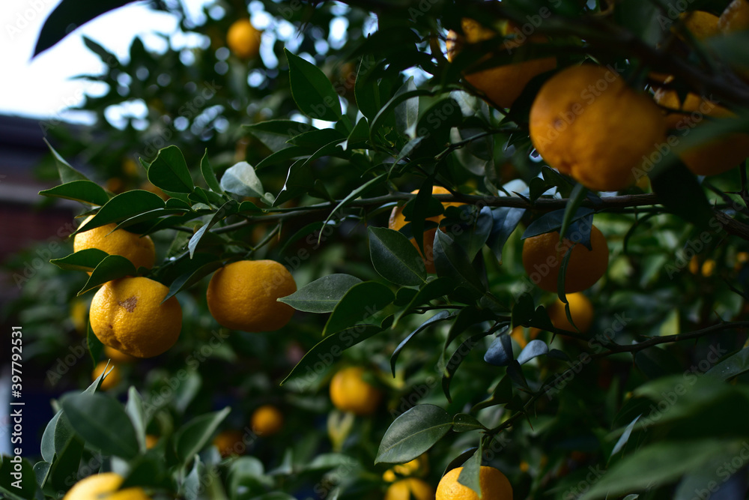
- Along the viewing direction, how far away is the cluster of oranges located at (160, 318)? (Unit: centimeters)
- Roughly 53 centimeters from the viewpoint.
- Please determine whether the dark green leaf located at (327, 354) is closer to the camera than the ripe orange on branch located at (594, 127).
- No.
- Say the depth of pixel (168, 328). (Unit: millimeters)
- The camera is 545 millimeters from pixel (168, 328).
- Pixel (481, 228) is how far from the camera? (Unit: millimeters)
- It's about 538 millimeters away.
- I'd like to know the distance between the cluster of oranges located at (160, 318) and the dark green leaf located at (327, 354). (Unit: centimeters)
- Looks like 14 centimeters.
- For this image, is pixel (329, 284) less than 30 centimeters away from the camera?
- No.
